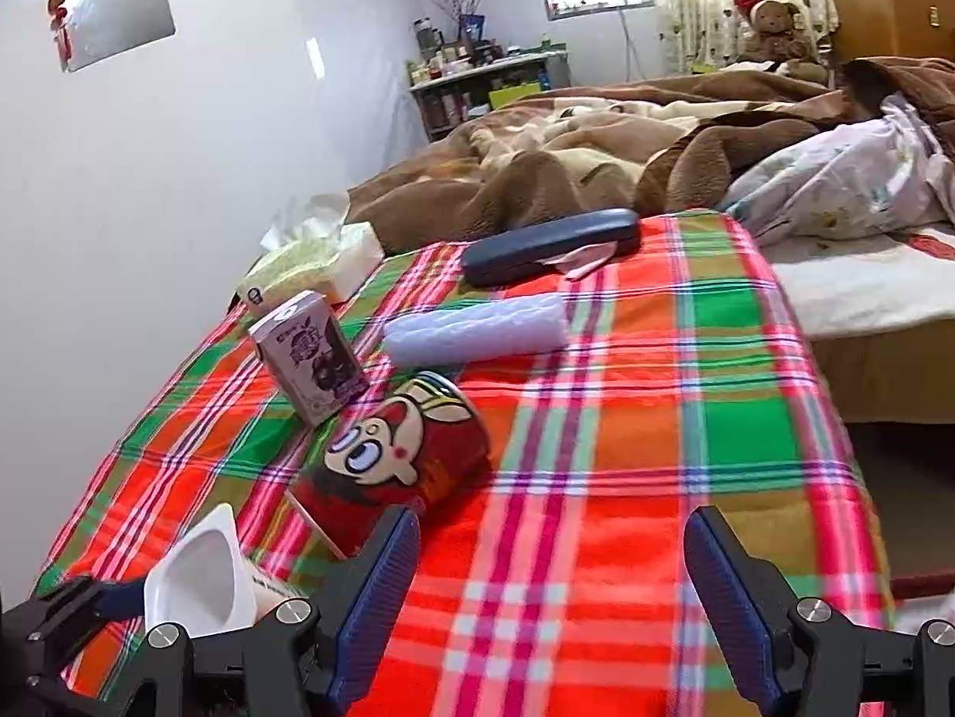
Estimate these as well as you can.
If you kept only the pixel columns with index above width / 2, would the purple drink carton at (305,351) still be visible?

No.

Which half of a mirrored copy of this photo contains the purple drink carton at (305,351), right or left?

Right.

